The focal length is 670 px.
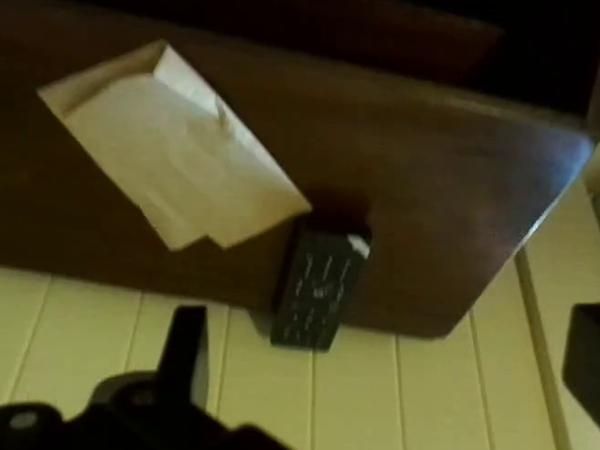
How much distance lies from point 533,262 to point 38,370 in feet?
1.606

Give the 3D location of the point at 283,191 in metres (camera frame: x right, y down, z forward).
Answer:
(-0.012, -0.024, 0.493)

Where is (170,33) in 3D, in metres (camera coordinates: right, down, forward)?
(-0.078, -0.114, 0.400)

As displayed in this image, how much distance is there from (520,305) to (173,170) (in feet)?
1.278

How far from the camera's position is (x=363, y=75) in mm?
425

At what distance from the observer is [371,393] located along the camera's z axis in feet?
1.933

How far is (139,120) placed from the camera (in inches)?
17.50

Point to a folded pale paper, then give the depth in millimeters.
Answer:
(189, 150), 466 millimeters

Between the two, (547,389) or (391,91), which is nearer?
(391,91)

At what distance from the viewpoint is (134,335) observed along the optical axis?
0.573 m

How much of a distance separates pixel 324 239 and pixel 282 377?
0.492 ft

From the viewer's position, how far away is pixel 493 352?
0.643 metres

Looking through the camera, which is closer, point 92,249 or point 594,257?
point 92,249

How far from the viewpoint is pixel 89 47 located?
16.05 inches

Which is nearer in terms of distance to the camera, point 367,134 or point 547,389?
point 367,134

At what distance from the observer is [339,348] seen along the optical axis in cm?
61.2

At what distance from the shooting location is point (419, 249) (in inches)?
21.25

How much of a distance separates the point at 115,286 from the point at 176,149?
190mm
